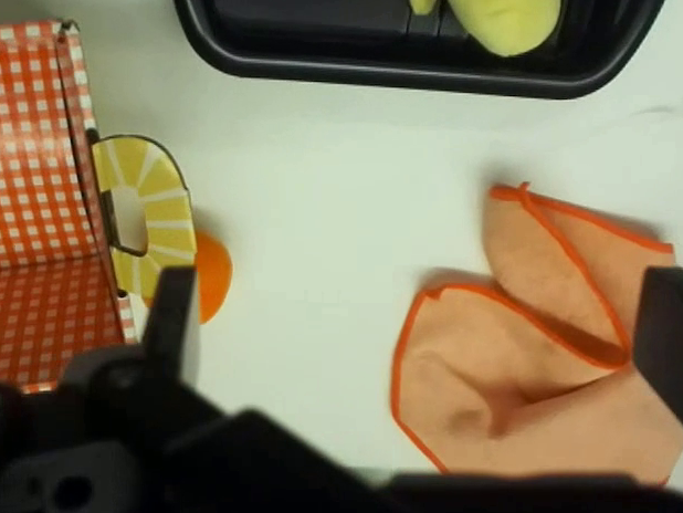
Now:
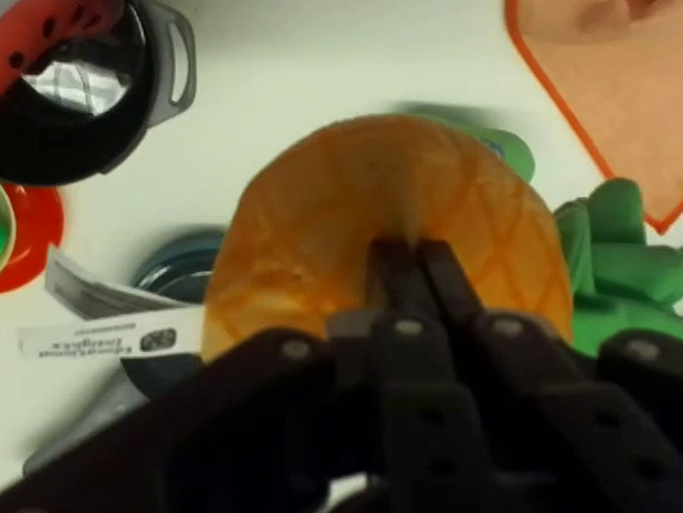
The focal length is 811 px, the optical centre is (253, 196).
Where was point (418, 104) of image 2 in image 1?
hidden
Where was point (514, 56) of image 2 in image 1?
[402, 436]
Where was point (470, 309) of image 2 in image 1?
on the gripper
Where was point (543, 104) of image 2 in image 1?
[425, 464]
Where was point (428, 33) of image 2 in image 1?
[322, 417]
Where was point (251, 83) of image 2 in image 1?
hidden
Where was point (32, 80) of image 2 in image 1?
out of view
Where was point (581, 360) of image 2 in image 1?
on the gripper
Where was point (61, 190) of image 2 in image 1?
out of view
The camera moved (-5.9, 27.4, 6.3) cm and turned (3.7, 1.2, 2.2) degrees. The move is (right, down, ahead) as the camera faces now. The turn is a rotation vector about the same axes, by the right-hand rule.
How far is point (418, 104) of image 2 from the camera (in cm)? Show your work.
In image 1: hidden, so can't triangulate
Depth: about 48.1 cm
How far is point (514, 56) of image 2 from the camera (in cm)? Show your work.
In image 1: (402, 436)
Lens distortion: small
Corrected for the turn = (402, 436) rotated by (-3.7, -1.2, -2.2) degrees = (398, 487)
Disparity in y = 487 - 56 = 431 px
Pixels from centre = 487 - 196 = 291 px
Depth = (focal length * move down - pixels from centre * move ahead) / disparity = (811 * 27.4 - 291 * 6.3) / 431 = (22221.4 - 1833.3) / 431 = 20388.1 / 431 = 47.3 cm
